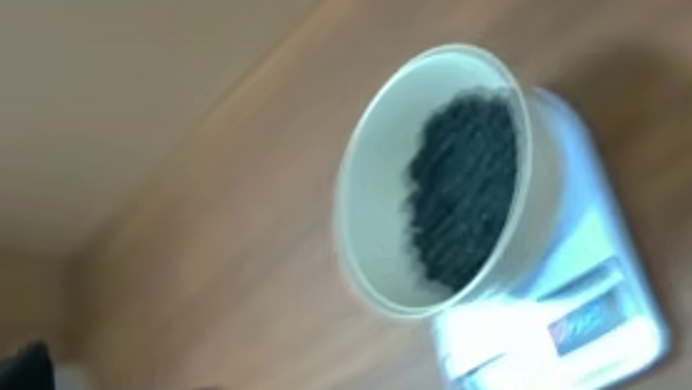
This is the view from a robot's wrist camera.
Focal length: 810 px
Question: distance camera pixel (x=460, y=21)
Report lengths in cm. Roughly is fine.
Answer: 66 cm

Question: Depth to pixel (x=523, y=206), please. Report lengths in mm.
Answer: 454 mm

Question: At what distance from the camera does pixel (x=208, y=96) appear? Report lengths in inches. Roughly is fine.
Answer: 38 in

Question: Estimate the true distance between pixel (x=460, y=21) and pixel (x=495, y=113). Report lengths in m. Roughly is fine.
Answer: 0.16 m

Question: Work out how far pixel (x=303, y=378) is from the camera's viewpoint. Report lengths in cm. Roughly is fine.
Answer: 74 cm

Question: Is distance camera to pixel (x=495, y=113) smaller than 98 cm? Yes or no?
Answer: yes

